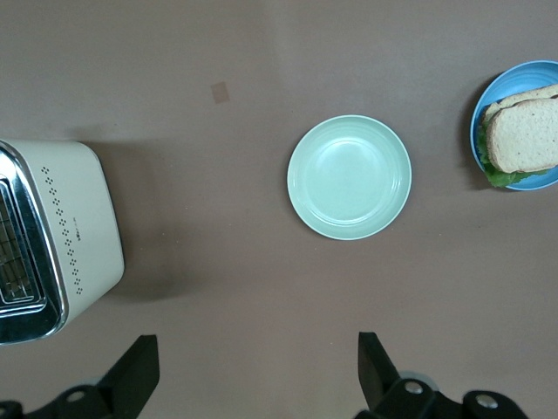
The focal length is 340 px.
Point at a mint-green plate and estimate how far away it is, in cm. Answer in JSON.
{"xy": [350, 177], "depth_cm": 55.3}
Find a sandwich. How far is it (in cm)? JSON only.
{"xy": [524, 134], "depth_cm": 48.8}
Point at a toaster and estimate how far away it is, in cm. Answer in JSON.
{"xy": [52, 236], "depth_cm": 39.9}
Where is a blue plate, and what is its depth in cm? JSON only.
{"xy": [511, 78], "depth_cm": 52.7}
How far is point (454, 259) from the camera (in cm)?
58.6
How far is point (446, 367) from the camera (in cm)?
62.4
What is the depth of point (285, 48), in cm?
52.3
